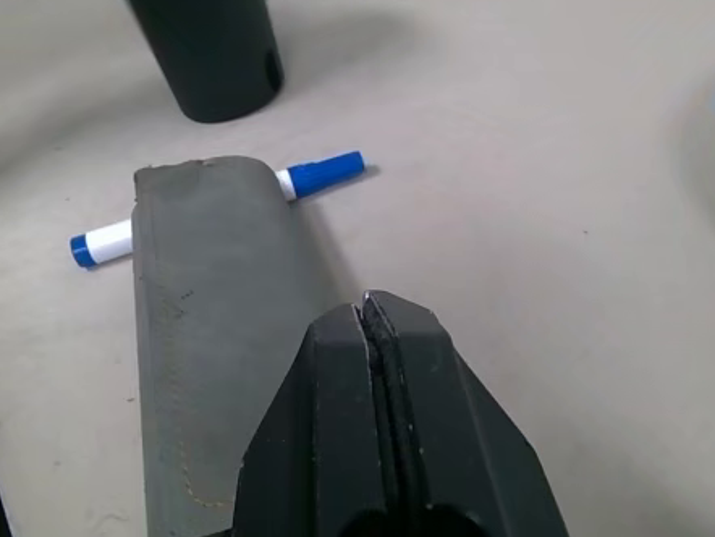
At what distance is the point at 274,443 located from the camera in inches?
2.63

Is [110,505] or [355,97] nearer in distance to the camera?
[110,505]

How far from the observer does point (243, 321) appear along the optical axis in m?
0.194

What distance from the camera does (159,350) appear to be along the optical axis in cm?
18.8

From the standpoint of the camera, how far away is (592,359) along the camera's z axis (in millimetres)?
188

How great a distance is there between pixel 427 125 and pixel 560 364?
140mm

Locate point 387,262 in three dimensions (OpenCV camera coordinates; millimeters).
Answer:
(10, -2, 234)

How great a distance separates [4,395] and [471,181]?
19.8cm

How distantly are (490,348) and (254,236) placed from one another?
0.289 ft

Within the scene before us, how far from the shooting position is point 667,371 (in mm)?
181

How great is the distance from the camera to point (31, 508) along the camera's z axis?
0.633 feet

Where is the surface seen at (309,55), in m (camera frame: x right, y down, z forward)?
(-0.028, -0.120, 0.363)

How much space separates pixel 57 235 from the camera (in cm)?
29.4

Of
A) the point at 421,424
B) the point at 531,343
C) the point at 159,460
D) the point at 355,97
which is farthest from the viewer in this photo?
the point at 355,97

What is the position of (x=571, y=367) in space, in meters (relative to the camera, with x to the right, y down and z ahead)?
(0.061, 0.029, 0.188)

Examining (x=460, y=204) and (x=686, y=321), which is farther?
(x=460, y=204)

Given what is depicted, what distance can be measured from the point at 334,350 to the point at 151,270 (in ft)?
0.505

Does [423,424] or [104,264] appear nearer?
[423,424]

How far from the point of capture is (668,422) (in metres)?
0.171

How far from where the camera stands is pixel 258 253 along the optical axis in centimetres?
21.7

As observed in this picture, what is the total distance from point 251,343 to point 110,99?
26.1 centimetres

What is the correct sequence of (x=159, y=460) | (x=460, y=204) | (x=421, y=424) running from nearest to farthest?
(x=421, y=424) < (x=159, y=460) < (x=460, y=204)

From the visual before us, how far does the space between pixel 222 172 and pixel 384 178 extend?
0.067 metres
